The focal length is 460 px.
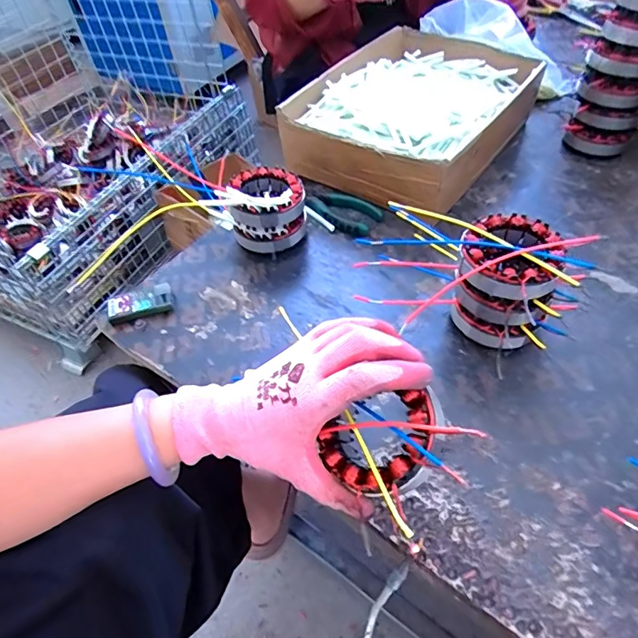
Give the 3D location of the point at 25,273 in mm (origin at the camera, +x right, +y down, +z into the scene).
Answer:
(-595, -93, 935)

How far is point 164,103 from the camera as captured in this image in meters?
1.392

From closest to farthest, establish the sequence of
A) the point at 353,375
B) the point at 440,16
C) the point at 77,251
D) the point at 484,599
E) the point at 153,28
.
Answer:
the point at 353,375, the point at 484,599, the point at 440,16, the point at 77,251, the point at 153,28

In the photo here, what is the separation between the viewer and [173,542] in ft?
1.221

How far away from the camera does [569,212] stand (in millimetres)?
566

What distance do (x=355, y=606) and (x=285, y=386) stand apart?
0.678 m

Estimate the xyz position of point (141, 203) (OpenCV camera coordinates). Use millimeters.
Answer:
(-430, -280, 1118)

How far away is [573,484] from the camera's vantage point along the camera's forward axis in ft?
1.179

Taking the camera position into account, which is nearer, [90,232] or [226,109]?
[90,232]

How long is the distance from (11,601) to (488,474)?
360 millimetres

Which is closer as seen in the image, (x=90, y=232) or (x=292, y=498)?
(x=292, y=498)

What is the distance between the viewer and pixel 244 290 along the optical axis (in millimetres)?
515

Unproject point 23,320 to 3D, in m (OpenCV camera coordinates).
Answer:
(-0.741, 0.004, 1.154)

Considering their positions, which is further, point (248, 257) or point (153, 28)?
point (153, 28)

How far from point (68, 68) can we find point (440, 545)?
180.0 centimetres

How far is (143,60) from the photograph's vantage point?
54.04 inches

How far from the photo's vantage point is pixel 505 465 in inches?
14.66

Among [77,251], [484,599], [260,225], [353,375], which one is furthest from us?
[77,251]

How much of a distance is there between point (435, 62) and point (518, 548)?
0.657 m

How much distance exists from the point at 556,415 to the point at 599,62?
450 millimetres

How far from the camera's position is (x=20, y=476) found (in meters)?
0.298

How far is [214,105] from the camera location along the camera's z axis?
1.253 m

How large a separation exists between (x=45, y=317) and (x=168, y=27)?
86.5 cm
